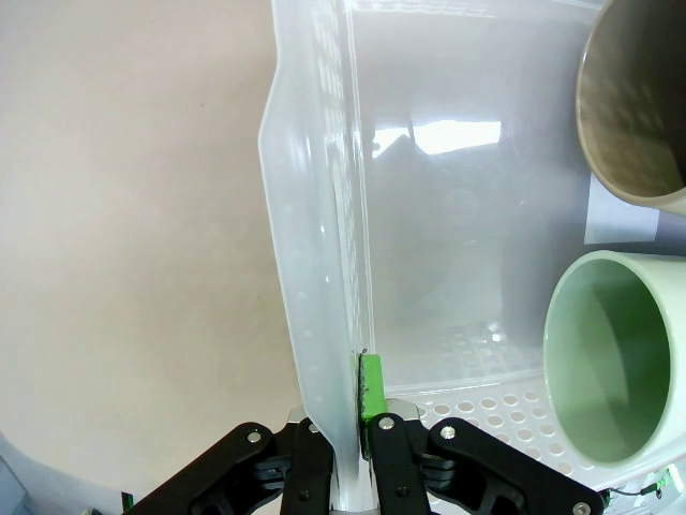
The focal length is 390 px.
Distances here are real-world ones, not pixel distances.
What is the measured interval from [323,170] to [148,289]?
6.30 inches

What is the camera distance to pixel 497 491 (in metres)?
0.082

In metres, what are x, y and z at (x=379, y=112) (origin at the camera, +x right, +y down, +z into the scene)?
(0.017, -0.071, 0.173)

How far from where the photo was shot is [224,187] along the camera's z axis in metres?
0.172

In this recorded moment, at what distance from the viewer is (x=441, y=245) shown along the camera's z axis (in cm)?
19.5

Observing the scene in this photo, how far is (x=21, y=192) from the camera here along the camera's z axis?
181 millimetres

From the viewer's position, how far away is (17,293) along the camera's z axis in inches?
8.39

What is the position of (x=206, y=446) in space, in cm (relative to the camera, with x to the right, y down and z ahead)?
(-9.8, 13.2, 24.7)

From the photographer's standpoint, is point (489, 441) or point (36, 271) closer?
point (489, 441)

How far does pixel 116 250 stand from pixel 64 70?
0.107 m

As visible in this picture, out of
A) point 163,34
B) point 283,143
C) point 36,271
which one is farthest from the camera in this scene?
point 36,271

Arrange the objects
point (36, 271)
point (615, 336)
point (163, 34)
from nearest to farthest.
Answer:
point (163, 34) → point (615, 336) → point (36, 271)

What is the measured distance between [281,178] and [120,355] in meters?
0.211

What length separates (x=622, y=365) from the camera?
16.7 cm

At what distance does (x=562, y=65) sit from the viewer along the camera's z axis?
161 millimetres

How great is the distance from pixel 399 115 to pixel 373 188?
0.037 meters

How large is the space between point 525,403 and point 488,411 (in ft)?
0.076

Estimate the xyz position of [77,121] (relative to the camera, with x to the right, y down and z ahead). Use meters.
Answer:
(-0.141, -0.075, 0.163)

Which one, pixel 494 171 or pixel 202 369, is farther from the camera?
pixel 202 369

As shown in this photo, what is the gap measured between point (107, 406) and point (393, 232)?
0.803 feet

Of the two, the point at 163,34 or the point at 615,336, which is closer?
the point at 163,34

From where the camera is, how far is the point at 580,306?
6.58 inches

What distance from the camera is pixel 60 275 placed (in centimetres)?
20.2
